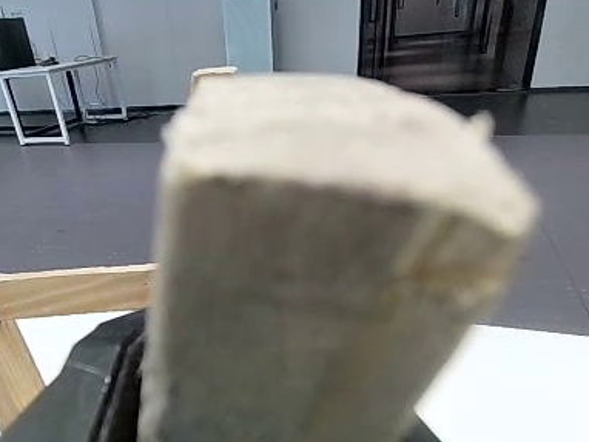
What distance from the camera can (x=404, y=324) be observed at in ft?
0.156

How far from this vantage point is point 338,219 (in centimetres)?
4.5

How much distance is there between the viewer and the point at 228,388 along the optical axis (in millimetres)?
50

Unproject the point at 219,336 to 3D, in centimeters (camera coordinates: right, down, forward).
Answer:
(-0.8, 1.2, 4.8)

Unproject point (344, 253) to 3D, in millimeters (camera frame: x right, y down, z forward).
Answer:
(5, 3, 46)

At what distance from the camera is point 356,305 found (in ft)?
0.154

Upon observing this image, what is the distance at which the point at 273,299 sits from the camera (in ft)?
0.153

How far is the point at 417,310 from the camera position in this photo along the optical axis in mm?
47

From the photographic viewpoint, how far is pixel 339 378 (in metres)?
0.050

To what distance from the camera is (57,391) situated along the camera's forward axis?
0.056 meters

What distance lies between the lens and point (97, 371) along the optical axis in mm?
59

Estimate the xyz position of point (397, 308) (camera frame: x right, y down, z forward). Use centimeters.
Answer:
(1.0, 0.9, 4.7)

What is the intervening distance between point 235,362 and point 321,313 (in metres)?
0.011
